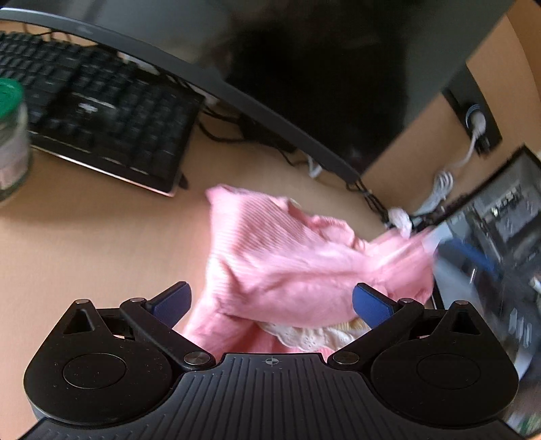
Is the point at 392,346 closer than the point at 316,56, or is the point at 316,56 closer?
the point at 392,346

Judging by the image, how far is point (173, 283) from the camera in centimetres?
18.8

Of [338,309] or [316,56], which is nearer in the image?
[316,56]

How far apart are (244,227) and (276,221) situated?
0.123 ft

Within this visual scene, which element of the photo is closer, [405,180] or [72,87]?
[72,87]

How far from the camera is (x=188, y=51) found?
178mm

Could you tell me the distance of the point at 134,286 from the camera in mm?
166

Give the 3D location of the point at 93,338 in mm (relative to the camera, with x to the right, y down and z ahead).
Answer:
(-53, 34, 61)

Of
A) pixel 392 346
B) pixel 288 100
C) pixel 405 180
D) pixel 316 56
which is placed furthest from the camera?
pixel 405 180

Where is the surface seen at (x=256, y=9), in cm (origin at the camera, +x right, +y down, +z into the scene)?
(-0.7, -17.9, 15.5)

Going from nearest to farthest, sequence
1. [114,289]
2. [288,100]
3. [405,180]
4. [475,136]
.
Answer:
1. [114,289]
2. [288,100]
3. [475,136]
4. [405,180]

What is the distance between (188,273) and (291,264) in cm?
9.1

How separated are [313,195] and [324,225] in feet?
0.279

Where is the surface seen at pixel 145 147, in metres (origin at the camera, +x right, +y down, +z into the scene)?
(-0.105, -0.071, 0.200)

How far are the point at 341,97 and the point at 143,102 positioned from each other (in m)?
0.190

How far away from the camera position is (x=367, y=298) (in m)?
0.119

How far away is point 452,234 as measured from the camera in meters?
0.466

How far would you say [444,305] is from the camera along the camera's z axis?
1.373 feet

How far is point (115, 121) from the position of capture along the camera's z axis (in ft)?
0.612

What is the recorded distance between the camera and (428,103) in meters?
0.210

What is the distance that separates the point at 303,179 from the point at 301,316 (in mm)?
255

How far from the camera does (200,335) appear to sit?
0.163 meters

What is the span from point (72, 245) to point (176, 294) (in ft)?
0.343
